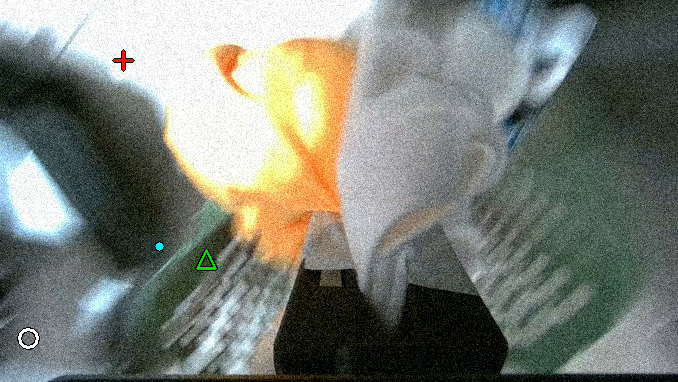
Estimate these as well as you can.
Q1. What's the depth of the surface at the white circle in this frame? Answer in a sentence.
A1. From the viewpoint of this photo, the surface at the white circle is 33.9 cm away.

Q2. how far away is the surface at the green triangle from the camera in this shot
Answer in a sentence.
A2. The distance between the lens and the surface at the green triangle is 56.4 cm.

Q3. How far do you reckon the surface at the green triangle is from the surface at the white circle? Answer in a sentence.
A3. The Euclidean distance from the surface at the green triangle to the surface at the white circle measures 24.4 cm.

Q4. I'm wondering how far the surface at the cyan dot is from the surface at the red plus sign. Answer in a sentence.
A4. From the surface at the red plus sign to the surface at the cyan dot it is 28.4 cm.

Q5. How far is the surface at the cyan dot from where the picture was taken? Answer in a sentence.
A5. The surface at the cyan dot appears at a camera distance of 55.6 cm.

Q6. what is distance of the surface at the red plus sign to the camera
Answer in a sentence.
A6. The camera is separated from the surface at the red plus sign by 47.8 cm.

